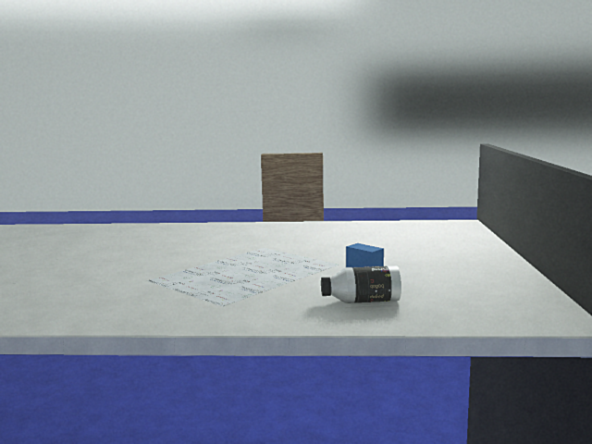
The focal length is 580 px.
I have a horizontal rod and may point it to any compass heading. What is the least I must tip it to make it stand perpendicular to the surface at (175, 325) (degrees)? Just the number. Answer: 90
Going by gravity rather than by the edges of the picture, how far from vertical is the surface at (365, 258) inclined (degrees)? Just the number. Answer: 0
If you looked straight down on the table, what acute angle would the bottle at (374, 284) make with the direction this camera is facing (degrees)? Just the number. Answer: 86
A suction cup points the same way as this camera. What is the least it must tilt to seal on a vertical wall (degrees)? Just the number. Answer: 12
